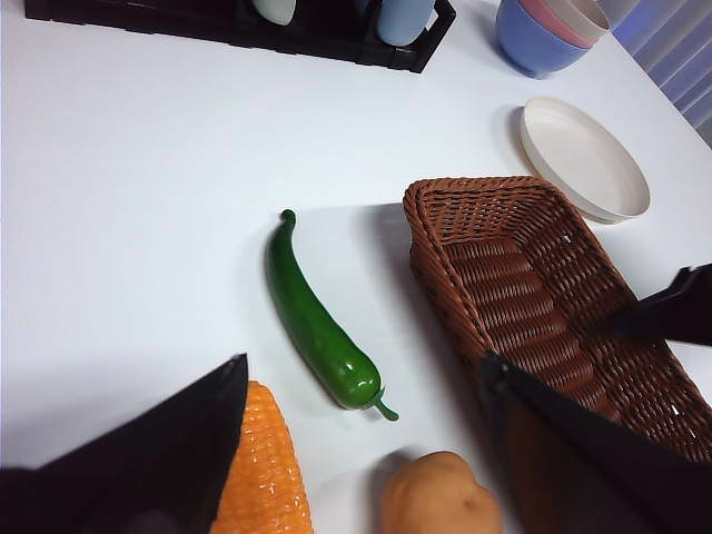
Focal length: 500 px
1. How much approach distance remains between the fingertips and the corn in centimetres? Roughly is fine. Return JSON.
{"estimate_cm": 7}
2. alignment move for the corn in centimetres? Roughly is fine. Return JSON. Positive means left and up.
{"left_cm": 5, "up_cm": -11}
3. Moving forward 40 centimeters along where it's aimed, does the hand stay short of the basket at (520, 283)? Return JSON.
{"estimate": false}
